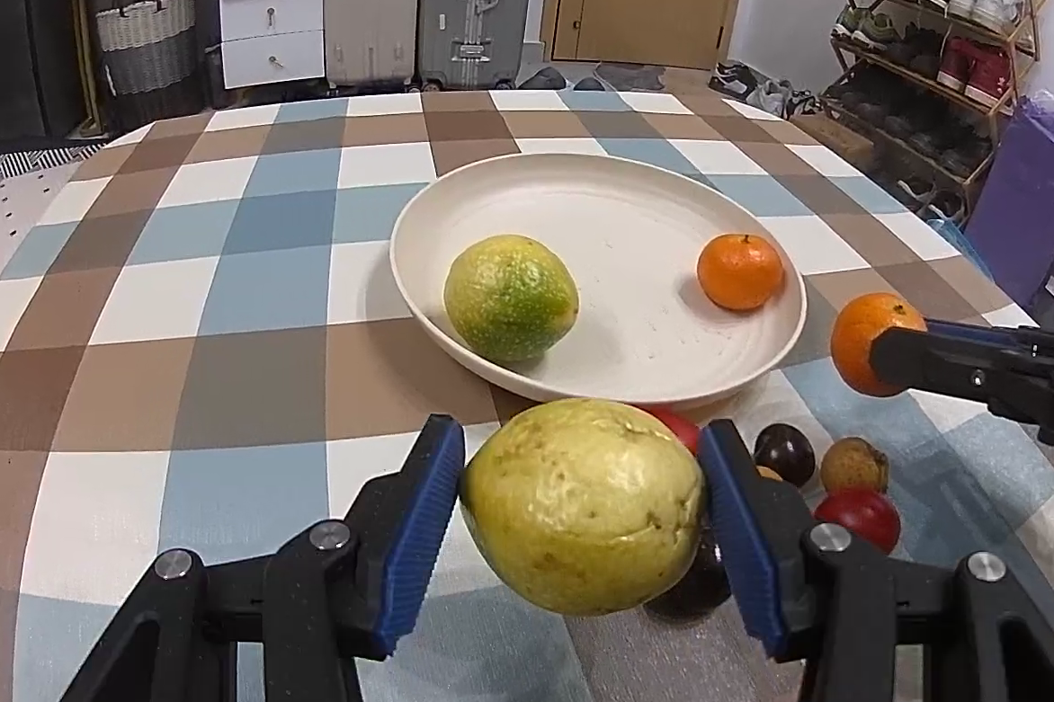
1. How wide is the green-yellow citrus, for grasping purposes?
0.060 m
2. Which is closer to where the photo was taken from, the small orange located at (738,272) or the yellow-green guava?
The yellow-green guava
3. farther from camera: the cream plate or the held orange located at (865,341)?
The cream plate
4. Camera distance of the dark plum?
0.221 m
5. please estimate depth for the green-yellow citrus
0.235 m
